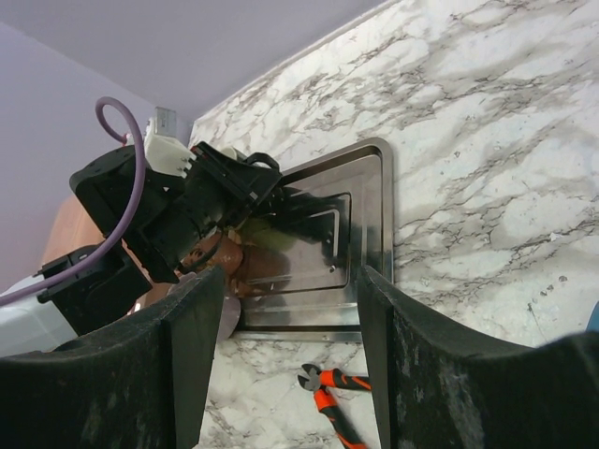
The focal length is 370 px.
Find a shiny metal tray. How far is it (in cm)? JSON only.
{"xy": [343, 226], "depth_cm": 48.1}
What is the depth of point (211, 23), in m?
0.666
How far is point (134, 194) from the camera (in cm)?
31.9
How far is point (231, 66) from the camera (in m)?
0.762
